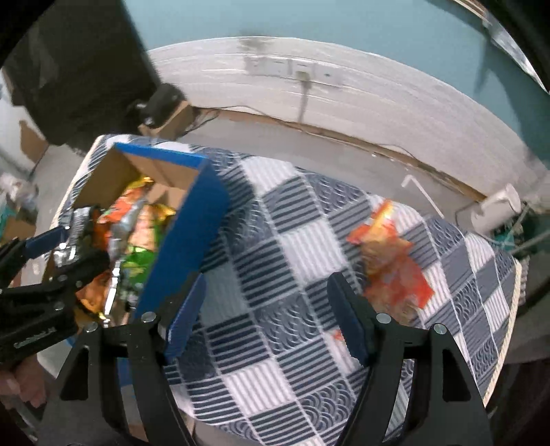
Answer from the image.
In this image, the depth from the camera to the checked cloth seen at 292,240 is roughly 11.0 inches.
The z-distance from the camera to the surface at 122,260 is 8.9 inches.
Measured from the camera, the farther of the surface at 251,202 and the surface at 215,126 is the surface at 215,126.
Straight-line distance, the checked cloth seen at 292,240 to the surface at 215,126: 32.5 inches.
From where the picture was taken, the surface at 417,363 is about 2.1 inches away.
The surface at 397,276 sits 9.4 inches from the camera.
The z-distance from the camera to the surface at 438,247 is 9.8 inches.
